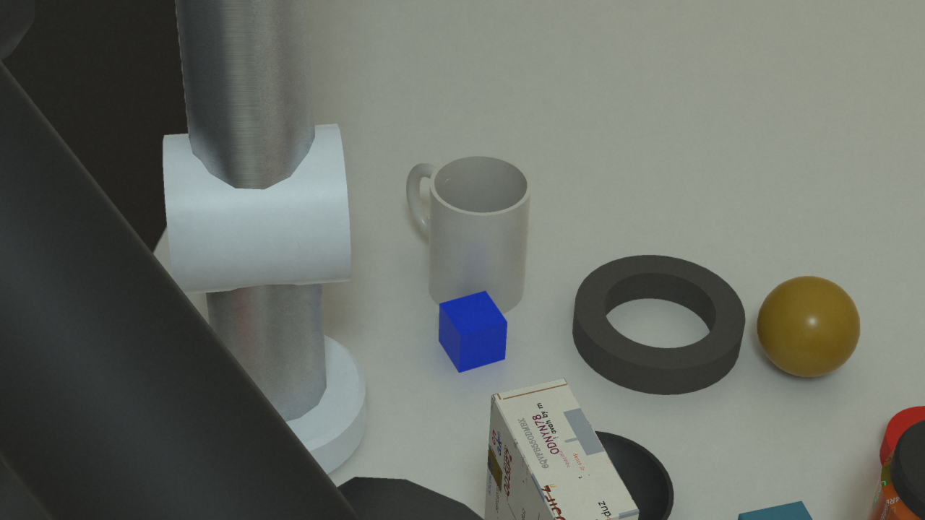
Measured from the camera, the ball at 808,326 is 94.1 cm away.
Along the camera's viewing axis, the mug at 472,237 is 97.4 cm out.
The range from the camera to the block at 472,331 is 96.0 cm.
